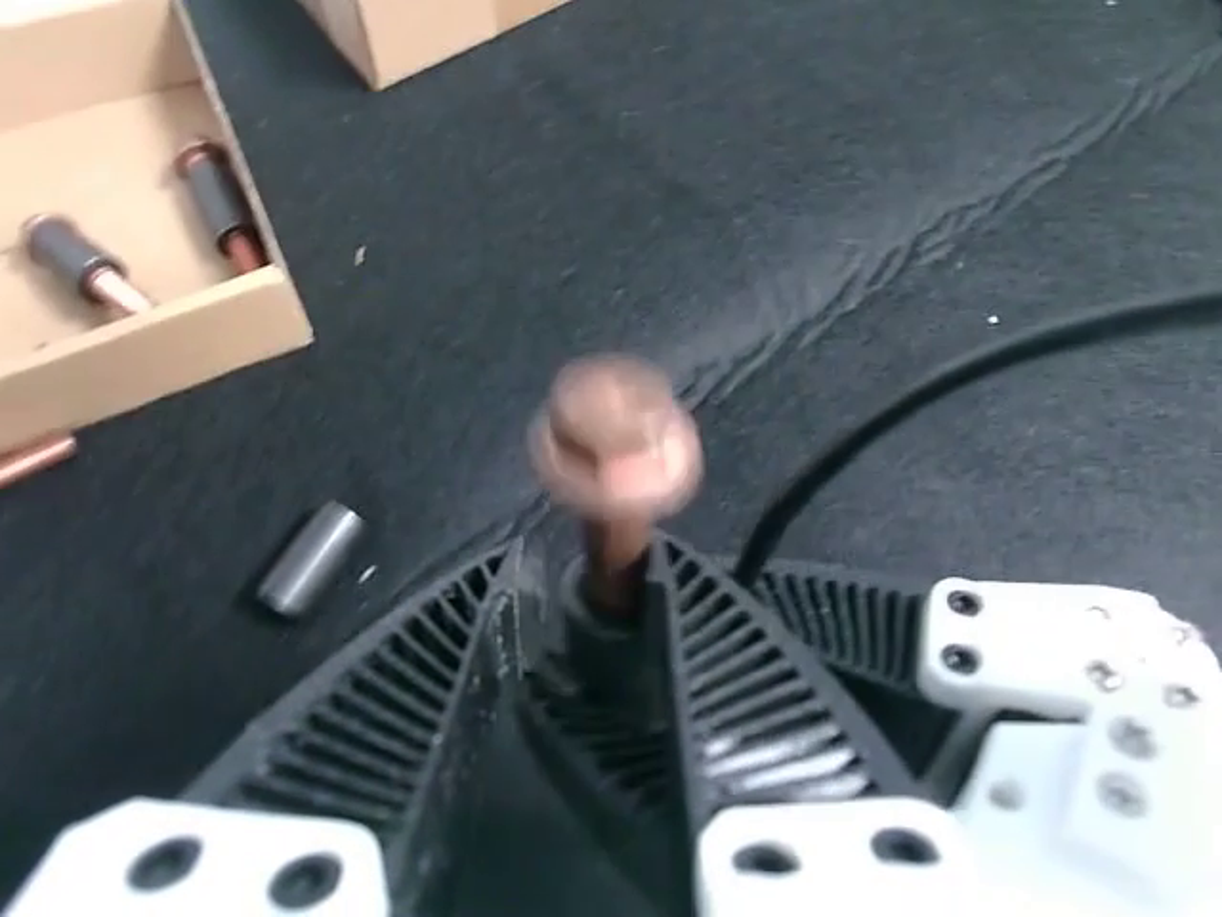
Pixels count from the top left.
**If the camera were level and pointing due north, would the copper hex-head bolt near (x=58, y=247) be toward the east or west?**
West.

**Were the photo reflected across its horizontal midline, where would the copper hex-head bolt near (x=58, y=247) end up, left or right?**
Left.

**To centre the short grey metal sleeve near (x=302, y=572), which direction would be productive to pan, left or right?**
Left.

